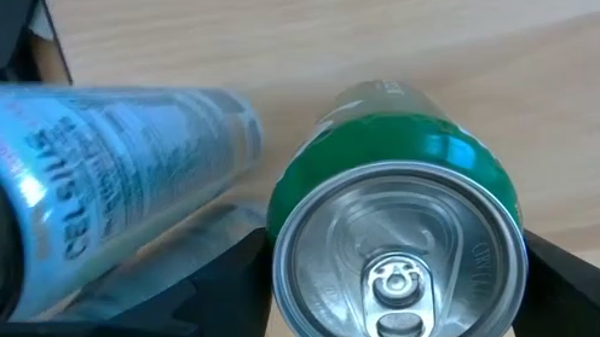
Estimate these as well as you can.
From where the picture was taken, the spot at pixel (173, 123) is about 14.1 centimeters away.
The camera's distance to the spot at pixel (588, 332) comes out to 5.9 centimeters.
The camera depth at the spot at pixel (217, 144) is 16.6 centimeters.
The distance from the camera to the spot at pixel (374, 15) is 20.5 centimeters.
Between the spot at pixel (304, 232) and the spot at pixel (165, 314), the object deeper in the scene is the spot at pixel (304, 232).
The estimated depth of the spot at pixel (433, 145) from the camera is 7.8 centimeters.
